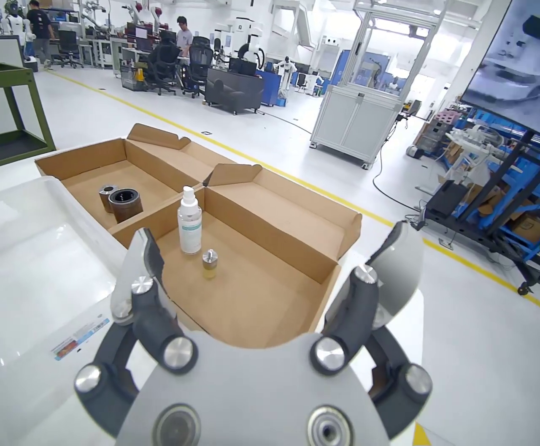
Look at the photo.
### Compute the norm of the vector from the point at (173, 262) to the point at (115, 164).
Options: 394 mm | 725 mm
394 mm

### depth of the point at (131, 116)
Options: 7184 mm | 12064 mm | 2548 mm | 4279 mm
2548 mm

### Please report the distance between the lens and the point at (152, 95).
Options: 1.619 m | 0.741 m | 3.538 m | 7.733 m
3.538 m

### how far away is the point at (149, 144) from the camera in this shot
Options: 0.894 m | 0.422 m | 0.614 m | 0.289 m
0.614 m

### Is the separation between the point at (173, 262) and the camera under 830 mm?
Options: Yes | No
Yes

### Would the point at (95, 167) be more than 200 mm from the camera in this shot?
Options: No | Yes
Yes

